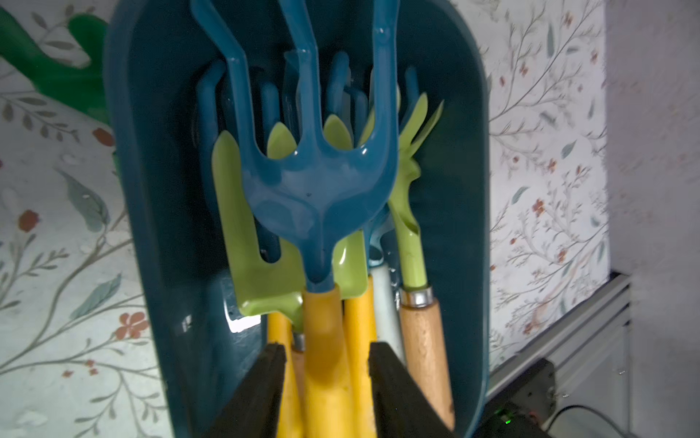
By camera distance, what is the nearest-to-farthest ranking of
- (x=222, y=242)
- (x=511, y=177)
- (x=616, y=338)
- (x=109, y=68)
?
(x=109, y=68)
(x=222, y=242)
(x=511, y=177)
(x=616, y=338)

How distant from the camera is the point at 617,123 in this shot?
31.8cm

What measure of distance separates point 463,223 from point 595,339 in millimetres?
384

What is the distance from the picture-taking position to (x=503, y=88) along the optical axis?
0.23 m

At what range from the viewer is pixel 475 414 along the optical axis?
15.3cm

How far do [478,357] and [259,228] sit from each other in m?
0.15

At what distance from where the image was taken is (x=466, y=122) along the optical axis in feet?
0.44

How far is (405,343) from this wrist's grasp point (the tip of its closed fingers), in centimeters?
6.5

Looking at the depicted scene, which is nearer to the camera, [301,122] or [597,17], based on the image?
[301,122]

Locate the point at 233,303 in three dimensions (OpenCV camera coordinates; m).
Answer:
(-0.059, 0.048, 0.144)

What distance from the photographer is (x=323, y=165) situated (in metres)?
0.10

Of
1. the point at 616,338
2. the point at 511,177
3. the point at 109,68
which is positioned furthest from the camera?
the point at 616,338

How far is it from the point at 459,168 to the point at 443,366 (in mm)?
109

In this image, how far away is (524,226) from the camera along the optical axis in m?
0.26

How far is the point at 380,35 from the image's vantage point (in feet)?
0.33

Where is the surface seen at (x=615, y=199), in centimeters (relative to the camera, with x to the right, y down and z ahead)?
(40.4, -2.4, 34.8)

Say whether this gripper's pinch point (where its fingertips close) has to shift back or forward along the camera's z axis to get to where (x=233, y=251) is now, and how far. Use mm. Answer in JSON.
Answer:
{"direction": "forward", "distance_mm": 24}

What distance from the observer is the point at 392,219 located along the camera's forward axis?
0.465ft

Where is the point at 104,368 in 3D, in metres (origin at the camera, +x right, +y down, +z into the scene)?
(-0.124, 0.077, 0.132)

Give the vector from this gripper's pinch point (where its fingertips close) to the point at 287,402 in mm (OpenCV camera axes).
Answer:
(-22, 33, 23)

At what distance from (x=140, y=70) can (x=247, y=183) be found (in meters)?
0.05

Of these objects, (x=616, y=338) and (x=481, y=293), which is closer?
(x=481, y=293)

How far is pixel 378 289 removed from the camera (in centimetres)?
14.0

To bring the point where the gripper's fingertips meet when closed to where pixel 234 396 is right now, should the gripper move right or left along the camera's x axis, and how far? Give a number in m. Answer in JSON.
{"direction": "left", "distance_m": 0.027}

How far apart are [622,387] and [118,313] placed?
66.6cm

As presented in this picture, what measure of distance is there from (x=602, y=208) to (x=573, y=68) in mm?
173

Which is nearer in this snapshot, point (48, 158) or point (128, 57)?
point (128, 57)
